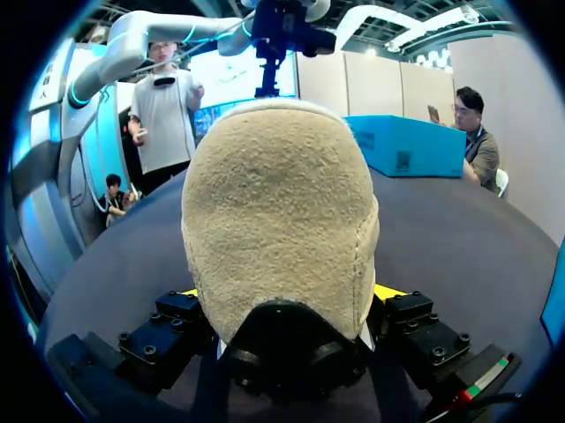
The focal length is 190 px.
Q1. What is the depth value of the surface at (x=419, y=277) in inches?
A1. 5.2 inches

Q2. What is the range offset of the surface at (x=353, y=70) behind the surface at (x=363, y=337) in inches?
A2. 62.6 inches

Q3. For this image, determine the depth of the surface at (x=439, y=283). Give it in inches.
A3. 4.7 inches

